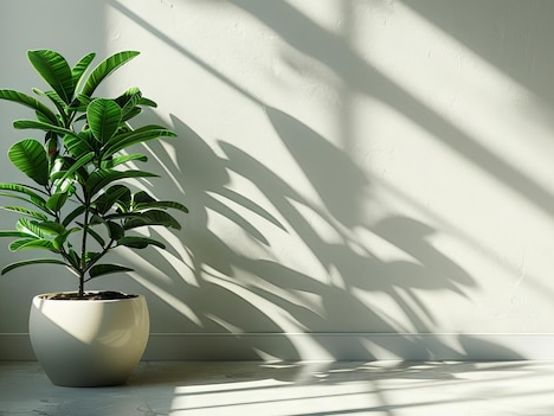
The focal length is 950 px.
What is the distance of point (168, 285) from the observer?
3.65 meters

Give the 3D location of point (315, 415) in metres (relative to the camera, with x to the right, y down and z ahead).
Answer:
(0.11, 0.59, 2.71)

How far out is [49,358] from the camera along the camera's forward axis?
309cm

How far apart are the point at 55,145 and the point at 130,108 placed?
0.93 feet

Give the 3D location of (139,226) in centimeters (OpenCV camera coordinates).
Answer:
(-50, 7, 348)

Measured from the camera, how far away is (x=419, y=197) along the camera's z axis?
366cm

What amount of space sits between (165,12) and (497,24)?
1274 mm

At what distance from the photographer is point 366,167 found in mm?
3657

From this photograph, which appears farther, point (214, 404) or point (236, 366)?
point (236, 366)

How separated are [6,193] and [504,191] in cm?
186

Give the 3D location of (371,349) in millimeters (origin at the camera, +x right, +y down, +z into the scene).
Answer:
(362, 542, 3657)

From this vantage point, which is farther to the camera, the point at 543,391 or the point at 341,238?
the point at 341,238

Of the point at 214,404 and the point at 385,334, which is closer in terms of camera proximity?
the point at 214,404

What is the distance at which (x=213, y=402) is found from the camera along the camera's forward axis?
2.91m

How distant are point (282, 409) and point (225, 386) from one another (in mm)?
399

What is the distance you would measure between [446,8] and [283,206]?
3.23 feet

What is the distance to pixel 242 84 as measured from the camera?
3.64m

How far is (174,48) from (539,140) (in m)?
1.44

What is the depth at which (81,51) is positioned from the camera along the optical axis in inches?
143

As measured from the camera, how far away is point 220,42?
11.9 ft

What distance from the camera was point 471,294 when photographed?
3.67 meters
